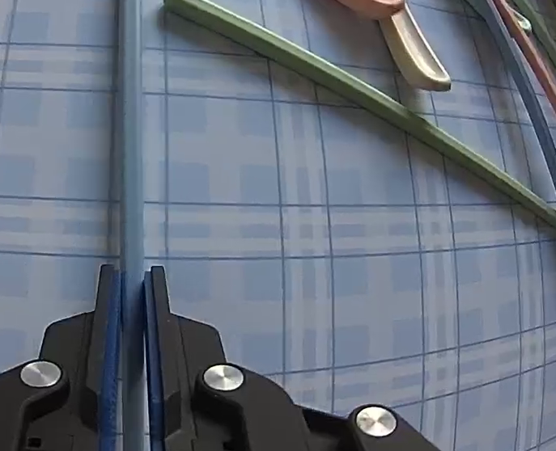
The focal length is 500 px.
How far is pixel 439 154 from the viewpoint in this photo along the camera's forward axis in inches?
7.01

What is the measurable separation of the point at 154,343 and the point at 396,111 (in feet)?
0.375

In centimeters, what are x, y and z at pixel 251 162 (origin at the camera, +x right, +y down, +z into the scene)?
(-0.8, -1.9, 15.1)

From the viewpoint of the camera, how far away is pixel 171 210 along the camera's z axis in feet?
0.458

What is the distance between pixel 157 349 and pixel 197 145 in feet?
0.235

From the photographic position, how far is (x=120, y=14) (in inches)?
5.66

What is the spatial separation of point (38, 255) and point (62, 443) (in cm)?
7.1

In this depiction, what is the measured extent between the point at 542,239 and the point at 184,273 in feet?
0.493

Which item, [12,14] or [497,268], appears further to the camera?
[497,268]

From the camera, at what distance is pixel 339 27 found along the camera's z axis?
17.4cm

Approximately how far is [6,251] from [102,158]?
38 millimetres

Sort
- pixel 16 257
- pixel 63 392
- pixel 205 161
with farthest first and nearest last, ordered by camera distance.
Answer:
pixel 205 161, pixel 16 257, pixel 63 392

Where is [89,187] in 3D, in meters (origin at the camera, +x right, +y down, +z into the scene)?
(-0.052, -0.010, 0.132)

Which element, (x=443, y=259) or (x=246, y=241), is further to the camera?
(x=443, y=259)

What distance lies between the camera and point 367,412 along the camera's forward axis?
80 millimetres

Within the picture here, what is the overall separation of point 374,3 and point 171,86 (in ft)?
0.266

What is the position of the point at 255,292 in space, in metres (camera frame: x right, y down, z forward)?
(-0.006, 0.019, 0.144)

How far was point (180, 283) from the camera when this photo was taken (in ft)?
0.449

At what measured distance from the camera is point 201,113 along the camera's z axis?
148mm

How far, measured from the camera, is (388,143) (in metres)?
0.171

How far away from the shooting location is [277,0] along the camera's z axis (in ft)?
0.547

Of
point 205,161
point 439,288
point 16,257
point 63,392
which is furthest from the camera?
point 439,288

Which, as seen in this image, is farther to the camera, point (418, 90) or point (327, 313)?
point (418, 90)
